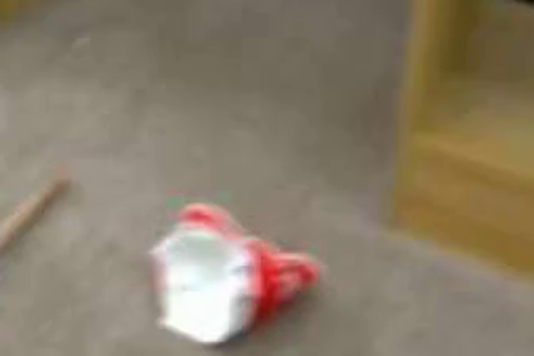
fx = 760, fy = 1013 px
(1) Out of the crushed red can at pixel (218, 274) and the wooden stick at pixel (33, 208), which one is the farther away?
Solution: the wooden stick
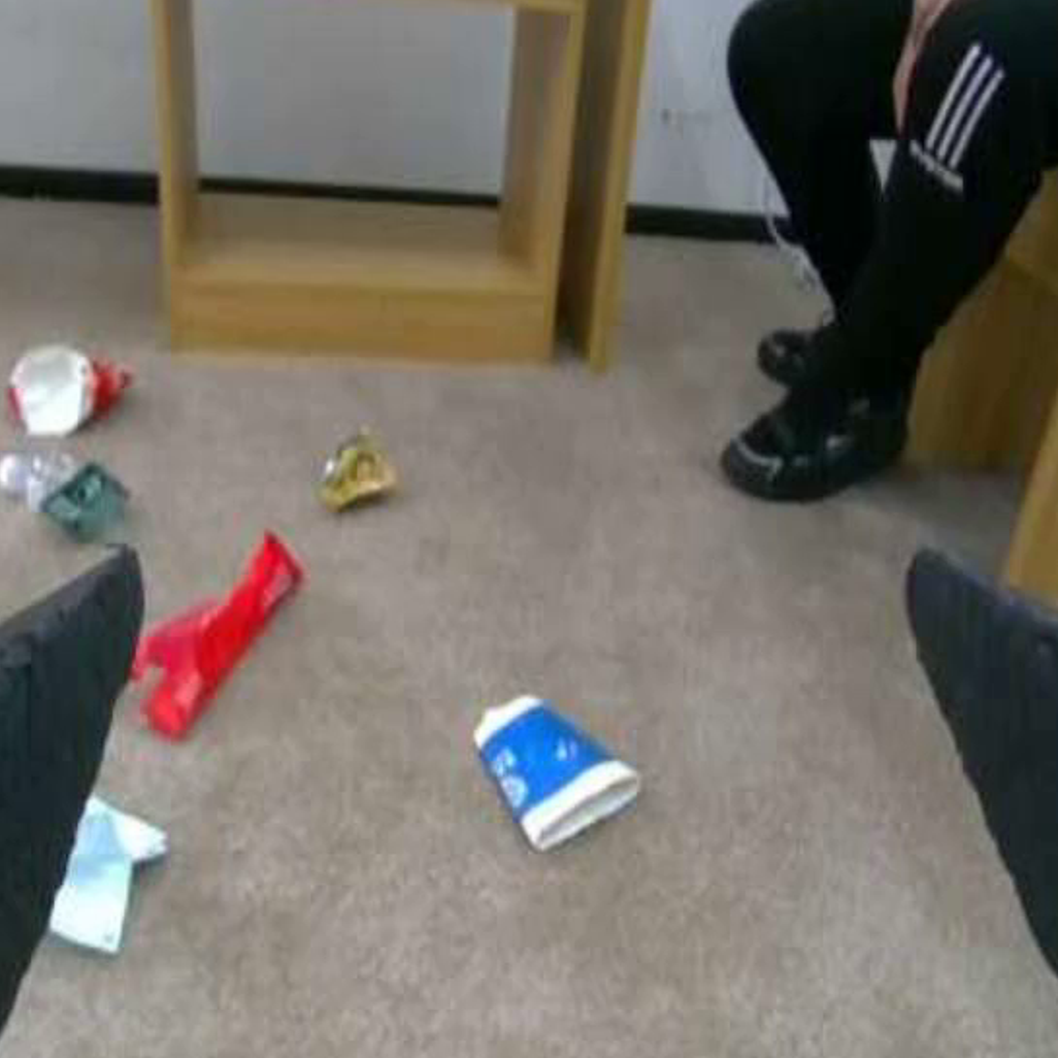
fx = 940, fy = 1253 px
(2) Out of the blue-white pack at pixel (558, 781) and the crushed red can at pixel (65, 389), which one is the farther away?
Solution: the crushed red can
